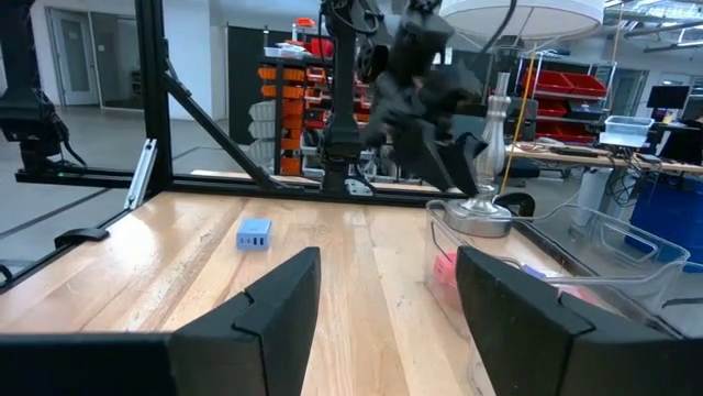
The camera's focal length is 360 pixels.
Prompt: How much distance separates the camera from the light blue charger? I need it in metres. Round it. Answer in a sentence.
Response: It's about 0.53 m away.

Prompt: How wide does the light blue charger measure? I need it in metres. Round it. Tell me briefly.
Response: 0.05 m

